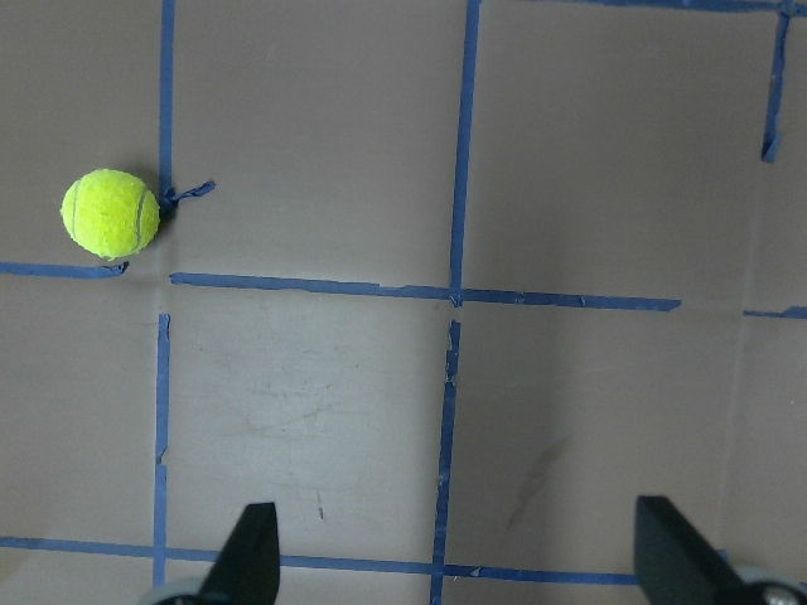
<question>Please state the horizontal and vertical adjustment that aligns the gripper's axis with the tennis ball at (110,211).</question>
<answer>left by 22.6 centimetres, then up by 9.5 centimetres</answer>
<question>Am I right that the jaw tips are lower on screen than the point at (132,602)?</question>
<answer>no</answer>
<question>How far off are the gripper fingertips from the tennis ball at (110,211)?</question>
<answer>36.2 centimetres</answer>
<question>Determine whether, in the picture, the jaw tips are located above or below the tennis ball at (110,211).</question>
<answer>below</answer>
